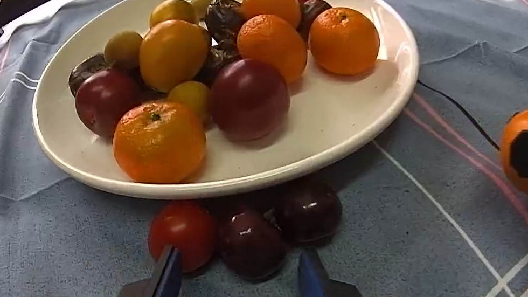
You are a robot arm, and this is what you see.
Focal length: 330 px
Which side of the mandarin at column 343, row 41, right or left as the camera sees it, would you poke so that it slides closer to the dark plum at column 252, row 243?
right
If this photo were turned upside down, which would then appear higher in it: the red tomato at column 183, row 234 or the mandarin at column 343, row 41?
the red tomato
If this image were split down the middle into two tiles, which tile would lack the part of the blue striped cloth at column 28, row 229, right or left?
right
Cutting away the image from the bottom up, is the dark plum at column 252, row 243 gone before the mandarin at column 343, row 41?
yes
After a quarter turn counterclockwise, is the mandarin at column 343, row 41 below or above the dark plum at column 252, row 243?
above
